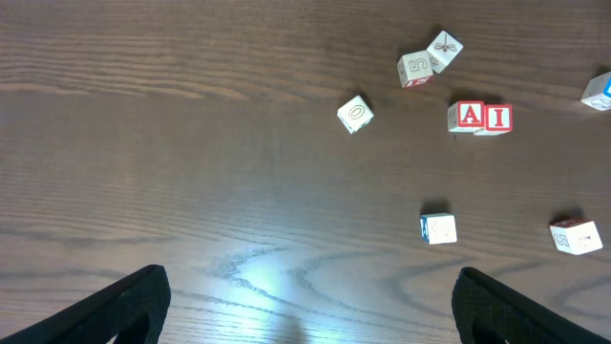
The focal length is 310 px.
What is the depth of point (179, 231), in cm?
39.4
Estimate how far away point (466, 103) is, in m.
0.35
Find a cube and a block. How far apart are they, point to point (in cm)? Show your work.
Cube: at (437, 225), depth ≈ 34.5 cm
Block: at (355, 115), depth ≈ 35.5 cm
Gap in the image plane ≈ 15.4 cm
Depth gap = 35.5 - 34.5 = 1.0 cm
Total distance = √(gap in the image plane² + depth gap²) = √(15.4² + 1.0²) = 15.4 cm
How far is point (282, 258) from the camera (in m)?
0.39
